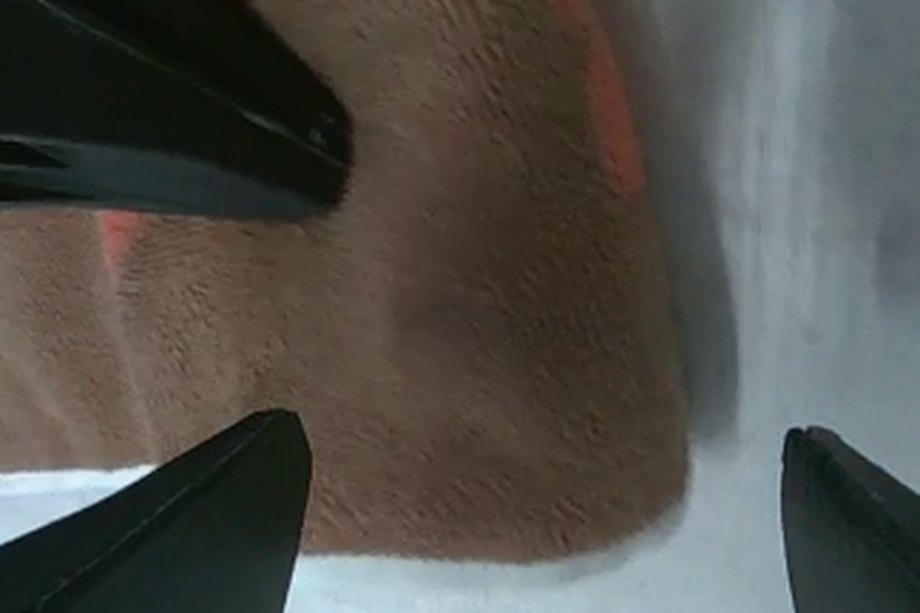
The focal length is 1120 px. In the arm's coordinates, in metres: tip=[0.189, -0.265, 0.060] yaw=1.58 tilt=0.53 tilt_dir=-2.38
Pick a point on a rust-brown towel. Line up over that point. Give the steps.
Rust-brown towel: at (464, 330)
Where the gripper would land: (625, 332)
Error right in the image ≈ -0.025 m
Error up in the image ≈ -0.002 m
Image right, in the arm's axes = (cos(yaw), sin(yaw)) = (cos(1.58), sin(1.58)) = (-0.009, 1.000)
Image up, in the arm's axes = (-sin(yaw), cos(yaw)) = (-1.000, -0.009)
Move = error right · image right + error up · image up = -0.025 · (-0.009, 1.000) + (-0.002) · (-1.000, -0.009) = (0.002, -0.025) m
Goal = tip + move = (0.189, -0.265) + (0.002, -0.025) = (0.191, -0.290) m
Distance to move = √(0.002² + (-0.025)²) = 0.025 m
Lined up before moving (within 0.02 m)? 0.025 ≥ 0.02, so no
